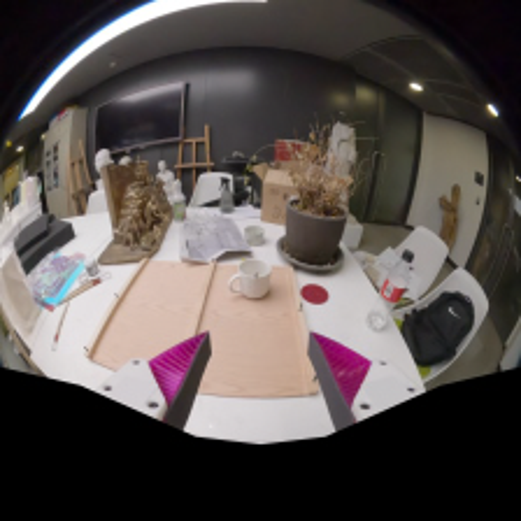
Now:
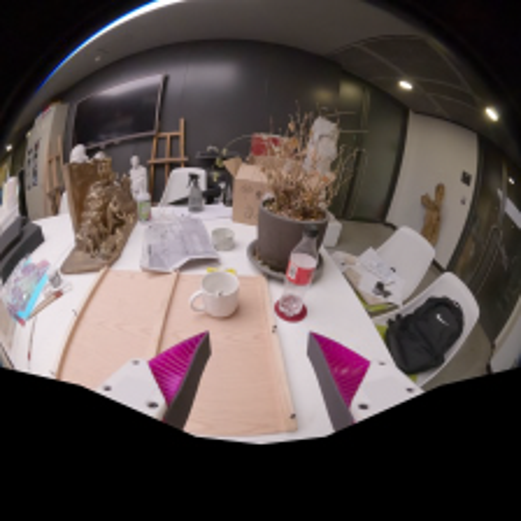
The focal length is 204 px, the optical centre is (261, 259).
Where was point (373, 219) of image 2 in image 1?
[394, 222]
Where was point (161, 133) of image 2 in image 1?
[187, 139]
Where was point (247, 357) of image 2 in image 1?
[277, 330]
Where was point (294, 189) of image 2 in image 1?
[316, 191]
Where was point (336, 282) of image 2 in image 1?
[355, 274]
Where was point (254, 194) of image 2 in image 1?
[281, 196]
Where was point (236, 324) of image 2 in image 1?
[267, 304]
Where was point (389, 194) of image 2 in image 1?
[409, 196]
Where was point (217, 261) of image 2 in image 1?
[250, 254]
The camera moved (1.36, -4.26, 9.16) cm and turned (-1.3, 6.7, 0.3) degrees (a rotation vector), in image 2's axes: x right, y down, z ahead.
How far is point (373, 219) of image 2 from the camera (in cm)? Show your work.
Match in image 1: (394, 222)
Lens distortion: too large to triangulate
Depth ≈ 353.8 cm
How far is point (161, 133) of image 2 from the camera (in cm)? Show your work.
Match in image 1: (187, 139)
Lens distortion: too large to triangulate
Depth ≈ 187.7 cm
